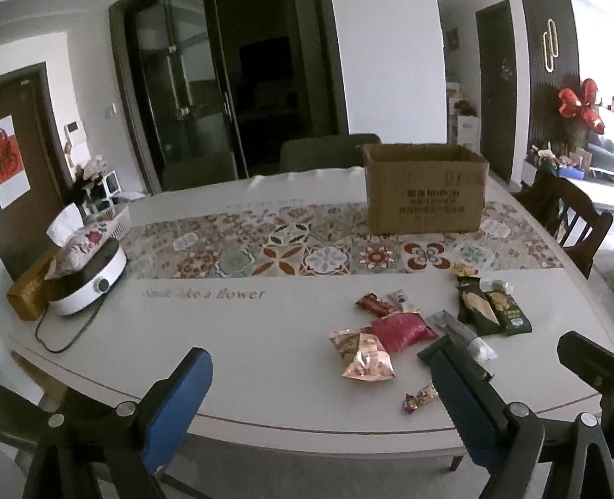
How far from the camera would you say the spot at pixel (401, 299) is?
Answer: ~38 cm
Compare the spot at pixel (501, 355) with the spot at pixel (323, 287): which one is closer to the camera?
Answer: the spot at pixel (501, 355)
which is deeper the spot at pixel (450, 210) or the spot at pixel (494, 87)
Answer: the spot at pixel (494, 87)
Guess how far the spot at pixel (187, 184) is from the lens.
Answer: ~108 cm
distance camera the spot at pixel (159, 273)
Answer: ~56 cm
